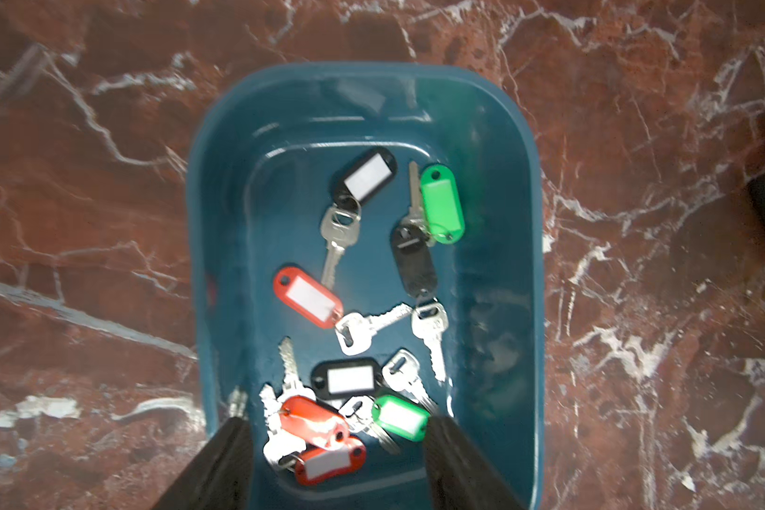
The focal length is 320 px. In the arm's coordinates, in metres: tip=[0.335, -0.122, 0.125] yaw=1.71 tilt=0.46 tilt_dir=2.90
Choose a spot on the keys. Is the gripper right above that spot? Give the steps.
Keys: at (347, 379)
Where the gripper would land: (306, 330)
Offset right in the picture ≈ 0.026 m
Offset up in the picture ≈ -0.032 m
Picture right, in the arm's axes = (cos(yaw), sin(yaw)) = (cos(1.71), sin(1.71)) = (-0.139, 0.990)
Picture up, in the arm's axes = (-sin(yaw), cos(yaw)) = (-0.990, -0.139)
Move = offset right · picture right + offset up · picture up = 0.026 · (-0.139, 0.990) + (-0.032) · (-0.990, -0.139) = (0.028, 0.030) m
Target = tip + move = (0.335, -0.122) + (0.028, 0.030) = (0.363, -0.092) m
Length of the move = √(0.028² + 0.030²) = 0.041 m
Lined up (within 0.02 m)? 0.041 ≥ 0.02, so no
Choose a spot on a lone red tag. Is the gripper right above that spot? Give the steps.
Lone red tag: at (309, 302)
Where the gripper would land: (306, 330)
Offset right in the picture ≈ 0.002 m
Offset up in the picture ≈ 0.018 m
Picture right, in the arm's axes = (cos(yaw), sin(yaw)) = (cos(1.71), sin(1.71)) = (-0.139, 0.990)
Picture up, in the arm's axes = (-sin(yaw), cos(yaw)) = (-0.990, -0.139)
Move = offset right · picture right + offset up · picture up = 0.002 · (-0.139, 0.990) + 0.018 · (-0.990, -0.139) = (-0.018, -0.001) m
Target = tip + move = (0.335, -0.122) + (-0.018, -0.001) = (0.317, -0.123) m
Length of the move = √((-0.018)² + (-0.001)²) = 0.018 m
Lined up (within 0.02 m)? 0.018 < 0.02, so yes
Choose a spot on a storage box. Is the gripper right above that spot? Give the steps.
Storage box: at (498, 247)
Where the gripper would land: (306, 330)
Offset right in the picture ≈ 0.107 m
Offset up in the picture ≈ 0.050 m
Picture right, in the arm's axes = (cos(yaw), sin(yaw)) = (cos(1.71), sin(1.71)) = (-0.139, 0.990)
Picture up, in the arm's axes = (-sin(yaw), cos(yaw)) = (-0.990, -0.139)
Move = offset right · picture right + offset up · picture up = 0.107 · (-0.139, 0.990) + 0.050 · (-0.990, -0.139) = (-0.064, 0.099) m
Target = tip + move = (0.335, -0.122) + (-0.064, 0.099) = (0.271, -0.023) m
Length of the move = √((-0.064)² + 0.099²) = 0.118 m
Lined up (within 0.02 m)? 0.118 ≥ 0.02, so no
